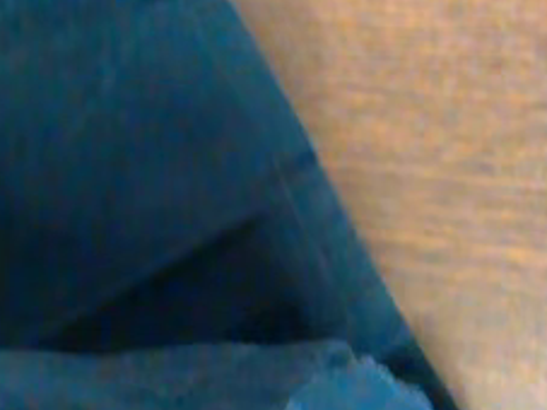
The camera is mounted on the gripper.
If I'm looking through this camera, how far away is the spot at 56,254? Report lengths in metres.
approx. 0.268 m

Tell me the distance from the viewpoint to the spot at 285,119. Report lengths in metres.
approx. 0.262 m

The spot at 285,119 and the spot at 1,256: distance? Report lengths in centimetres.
approx. 11.1 cm

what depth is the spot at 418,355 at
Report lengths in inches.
approx. 10.1 in

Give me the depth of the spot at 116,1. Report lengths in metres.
approx. 0.267 m

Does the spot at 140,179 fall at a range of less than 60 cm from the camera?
yes

